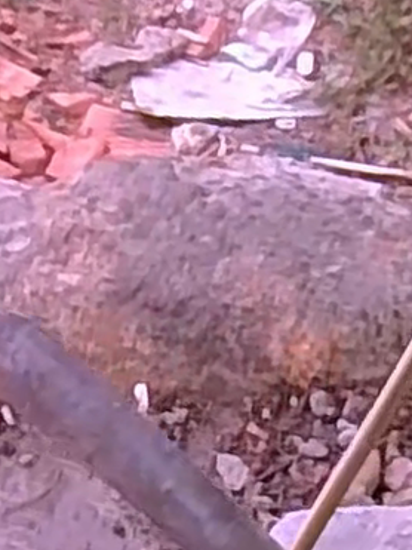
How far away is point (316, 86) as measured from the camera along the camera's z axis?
6.859 ft

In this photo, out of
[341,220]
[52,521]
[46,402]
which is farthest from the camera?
[341,220]

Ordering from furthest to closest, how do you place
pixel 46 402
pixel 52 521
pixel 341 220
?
pixel 341 220
pixel 52 521
pixel 46 402

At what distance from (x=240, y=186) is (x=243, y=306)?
184mm

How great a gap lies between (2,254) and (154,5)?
4.324 feet

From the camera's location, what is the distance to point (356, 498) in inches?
40.80

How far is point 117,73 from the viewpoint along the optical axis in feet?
6.896

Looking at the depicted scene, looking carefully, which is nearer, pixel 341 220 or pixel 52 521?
pixel 52 521

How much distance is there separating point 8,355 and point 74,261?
65.2 cm

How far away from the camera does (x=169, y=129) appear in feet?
6.511

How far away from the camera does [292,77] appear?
2183mm

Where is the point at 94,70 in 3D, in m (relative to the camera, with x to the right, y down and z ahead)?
(-0.225, -0.404, 2.110)

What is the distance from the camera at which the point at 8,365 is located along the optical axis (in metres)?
0.528

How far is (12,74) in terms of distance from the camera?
2.105m

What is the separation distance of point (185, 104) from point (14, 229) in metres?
0.940

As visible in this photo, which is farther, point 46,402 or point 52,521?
point 52,521

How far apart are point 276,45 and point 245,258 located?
1.177 m

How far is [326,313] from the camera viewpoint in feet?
3.790

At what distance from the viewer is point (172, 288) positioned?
3.821 ft

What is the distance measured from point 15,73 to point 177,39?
368mm

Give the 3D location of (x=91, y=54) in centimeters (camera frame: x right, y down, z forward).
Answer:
(-23.6, -44.5, 216.0)

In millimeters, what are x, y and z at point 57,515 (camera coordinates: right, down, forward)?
(-161, 259, 1070)
